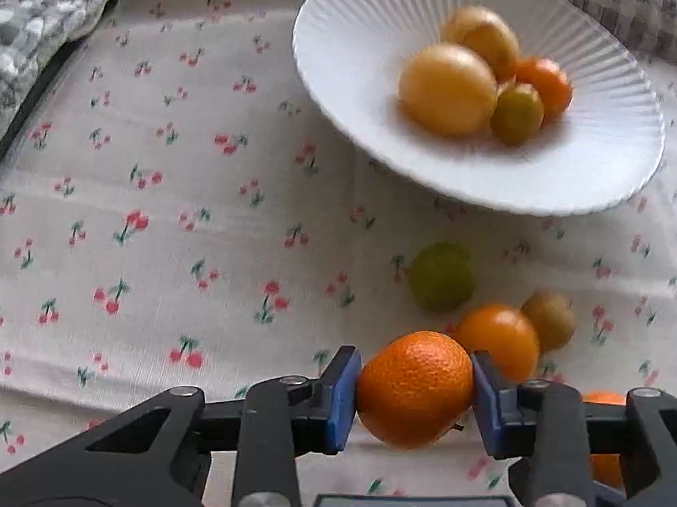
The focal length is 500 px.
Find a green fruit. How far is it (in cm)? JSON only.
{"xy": [443, 276], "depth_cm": 20.1}
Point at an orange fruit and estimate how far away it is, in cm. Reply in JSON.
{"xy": [500, 340], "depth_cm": 18.3}
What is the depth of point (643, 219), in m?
0.269
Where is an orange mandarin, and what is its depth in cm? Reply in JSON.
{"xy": [417, 387], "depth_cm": 12.3}
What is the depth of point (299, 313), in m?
0.197
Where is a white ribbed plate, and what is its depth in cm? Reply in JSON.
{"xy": [355, 54], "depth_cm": 25.4}
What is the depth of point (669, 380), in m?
0.216
